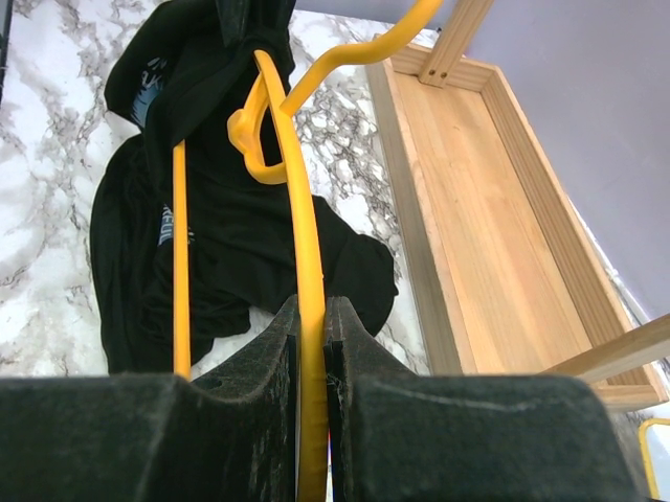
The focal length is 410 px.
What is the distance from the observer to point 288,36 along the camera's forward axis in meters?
0.204

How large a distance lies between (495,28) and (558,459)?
2.949 feet

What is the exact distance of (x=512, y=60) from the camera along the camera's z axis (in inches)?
28.97

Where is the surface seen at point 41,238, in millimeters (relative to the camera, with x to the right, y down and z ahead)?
(-265, -13, 365)

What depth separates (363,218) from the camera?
1.618 feet

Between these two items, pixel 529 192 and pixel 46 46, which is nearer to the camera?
pixel 46 46

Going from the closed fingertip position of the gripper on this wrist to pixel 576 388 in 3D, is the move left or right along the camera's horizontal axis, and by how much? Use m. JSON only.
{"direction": "right", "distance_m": 0.027}

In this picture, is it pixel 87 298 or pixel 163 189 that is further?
pixel 87 298

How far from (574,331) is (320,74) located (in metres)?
0.469

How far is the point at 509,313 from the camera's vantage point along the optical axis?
473 mm

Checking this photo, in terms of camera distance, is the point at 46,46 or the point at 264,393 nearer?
the point at 264,393

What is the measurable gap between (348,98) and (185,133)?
0.432m

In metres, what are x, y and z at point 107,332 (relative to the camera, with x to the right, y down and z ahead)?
(-0.185, 0.064, 0.330)

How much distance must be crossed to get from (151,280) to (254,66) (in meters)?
0.214

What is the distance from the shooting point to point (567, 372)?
362mm

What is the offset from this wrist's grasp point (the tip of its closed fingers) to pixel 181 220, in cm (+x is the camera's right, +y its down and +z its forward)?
(-7.8, -3.6, 7.5)

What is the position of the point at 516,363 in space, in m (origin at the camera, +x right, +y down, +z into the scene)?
(0.191, 0.118, 0.437)

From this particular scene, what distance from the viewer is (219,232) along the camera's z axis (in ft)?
1.126

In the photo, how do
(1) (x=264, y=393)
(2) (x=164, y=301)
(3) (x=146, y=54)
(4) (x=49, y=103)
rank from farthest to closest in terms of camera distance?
(4) (x=49, y=103) → (2) (x=164, y=301) → (3) (x=146, y=54) → (1) (x=264, y=393)

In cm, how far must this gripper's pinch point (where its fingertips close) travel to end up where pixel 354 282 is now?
25.4

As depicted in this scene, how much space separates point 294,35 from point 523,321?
0.559m

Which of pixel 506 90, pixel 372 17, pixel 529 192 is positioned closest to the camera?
pixel 529 192

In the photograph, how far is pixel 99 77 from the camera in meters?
0.492

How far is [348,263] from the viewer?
1.355 ft

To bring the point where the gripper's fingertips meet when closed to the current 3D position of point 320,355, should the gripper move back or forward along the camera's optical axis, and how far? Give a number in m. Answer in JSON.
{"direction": "back", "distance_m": 0.034}

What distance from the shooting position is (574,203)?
2.140 feet

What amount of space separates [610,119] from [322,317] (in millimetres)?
652
